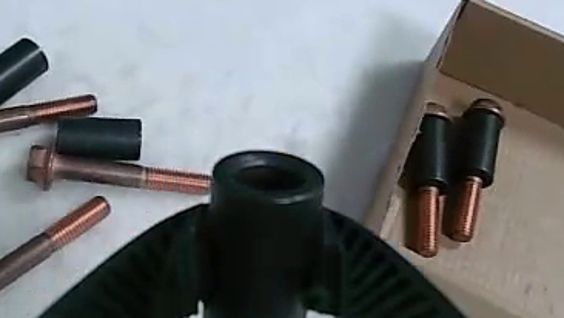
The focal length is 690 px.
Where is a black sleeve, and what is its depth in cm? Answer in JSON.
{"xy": [265, 202], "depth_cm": 11.6}
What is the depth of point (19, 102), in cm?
29.9
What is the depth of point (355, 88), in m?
0.344
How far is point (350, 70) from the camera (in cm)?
35.0
